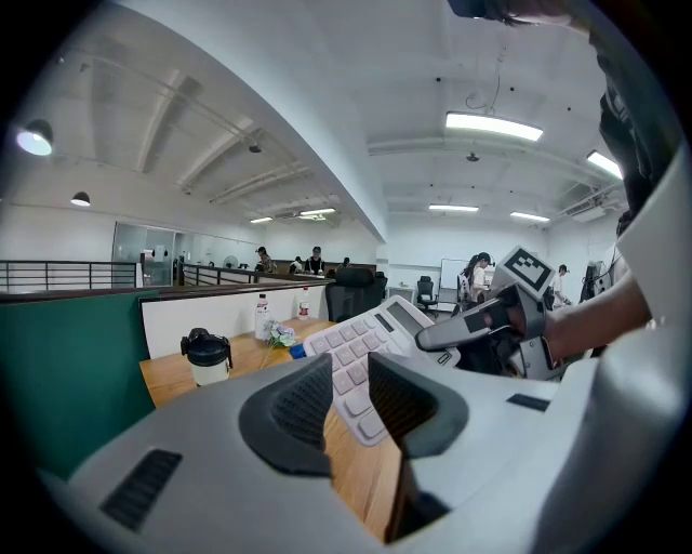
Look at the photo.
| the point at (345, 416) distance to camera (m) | 0.1 |
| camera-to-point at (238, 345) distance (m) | 0.6 |
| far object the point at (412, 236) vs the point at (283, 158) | point at (412, 236) |
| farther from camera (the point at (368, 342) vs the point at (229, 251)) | point at (229, 251) |
